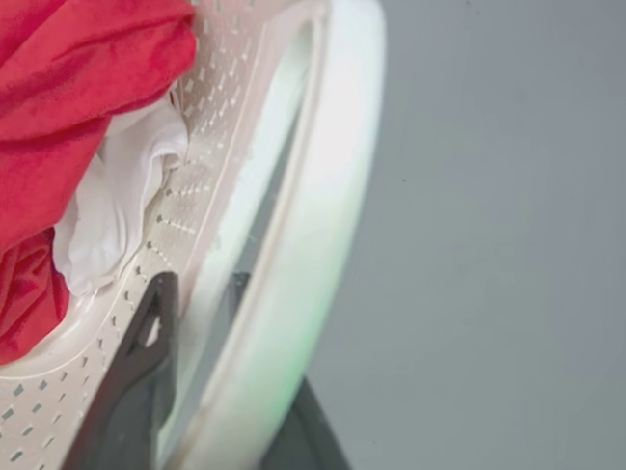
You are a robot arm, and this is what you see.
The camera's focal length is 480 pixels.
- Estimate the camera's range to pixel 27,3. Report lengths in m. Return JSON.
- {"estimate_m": 0.136}
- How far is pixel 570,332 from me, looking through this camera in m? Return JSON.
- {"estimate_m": 0.522}
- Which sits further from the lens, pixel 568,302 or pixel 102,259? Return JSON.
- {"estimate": "pixel 568,302"}
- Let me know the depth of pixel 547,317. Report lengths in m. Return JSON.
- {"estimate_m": 0.518}
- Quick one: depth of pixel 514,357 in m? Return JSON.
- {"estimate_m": 0.502}
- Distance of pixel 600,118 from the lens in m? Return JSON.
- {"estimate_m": 0.555}
